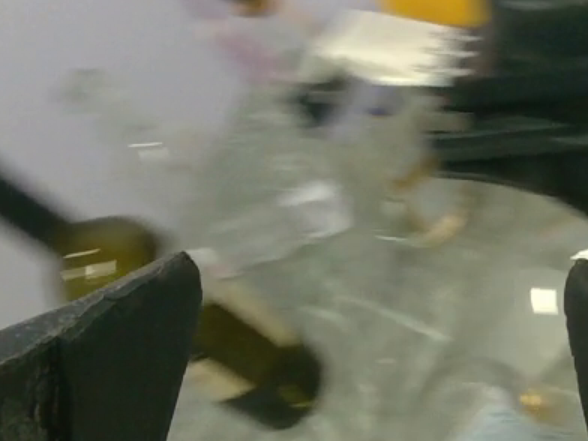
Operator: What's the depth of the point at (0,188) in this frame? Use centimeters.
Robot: Looks like 37.0 centimeters.
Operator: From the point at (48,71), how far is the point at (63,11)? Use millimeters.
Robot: It's about 70 millimeters.
